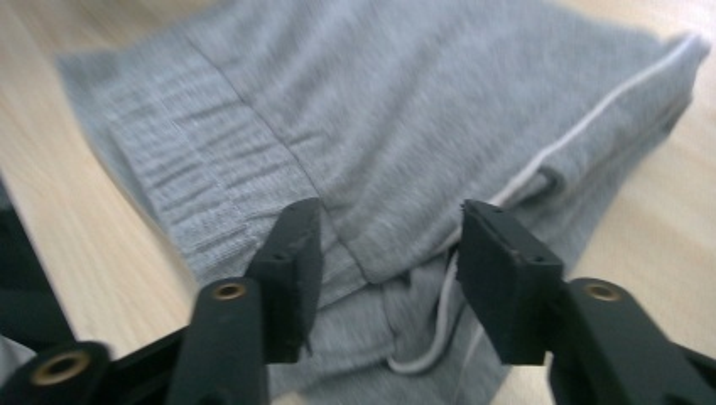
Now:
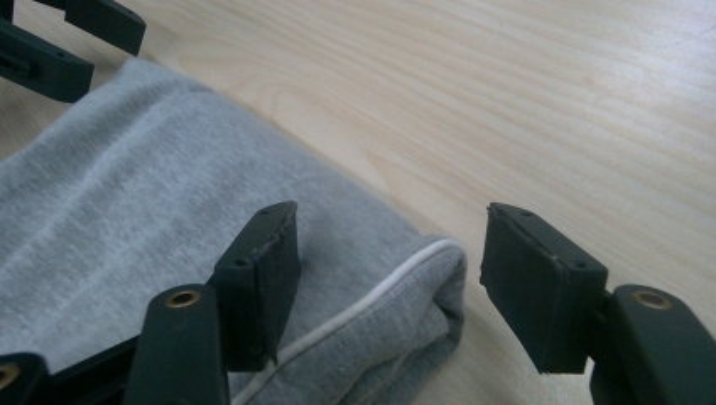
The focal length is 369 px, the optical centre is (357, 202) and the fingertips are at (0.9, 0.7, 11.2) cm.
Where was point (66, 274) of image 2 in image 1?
[397, 27]
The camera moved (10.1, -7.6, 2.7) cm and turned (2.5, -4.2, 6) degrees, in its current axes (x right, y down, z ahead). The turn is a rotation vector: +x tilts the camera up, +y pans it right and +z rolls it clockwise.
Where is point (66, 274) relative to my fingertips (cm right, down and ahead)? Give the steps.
Match in image 1: (397, 27)
Lens distortion: small
Corrected for the turn = (397, 27) rotated by (-2.5, 4.2, -6) degrees = (406, 40)
Shift in x = 406 − 66 = 340 px
Pixels from centre = 406 − 357 = 49 px
Depth = (focal length × move right − pixels from centre × move ahead) / shift = (369 × 10.1 − 49 × 2.7) / 340 = (3726.9 − 132.3) / 340 = 3594.6 / 340 = 10.6 cm
Right of the camera = (x − centre x) × depth / focal length = (66 − 357) × 10.6 / 369 = -8.4 cm
Down from the camera = (y − centre y) × depth / focal length = (274 − 202) × 10.6 / 369 = 2.1 cm
Offset = (right, down, depth) − fingertips = (-8.4, 2.1, 10.6) − (0.9, 0.7, 11.2) = (-9.3, 1.4, -0.6) cm
Between the fingers? no
